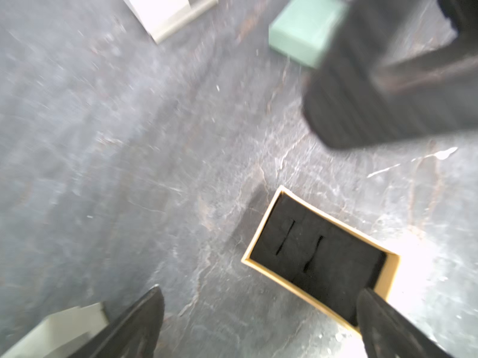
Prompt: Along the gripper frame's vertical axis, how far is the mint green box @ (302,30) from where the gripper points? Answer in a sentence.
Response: It's 11.5 centimetres up in the gripper's frame.

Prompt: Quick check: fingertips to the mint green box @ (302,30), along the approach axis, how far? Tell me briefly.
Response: The mint green box @ (302,30): 13.2 centimetres.

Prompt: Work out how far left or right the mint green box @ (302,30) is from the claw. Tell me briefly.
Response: 3.3 centimetres right or so.

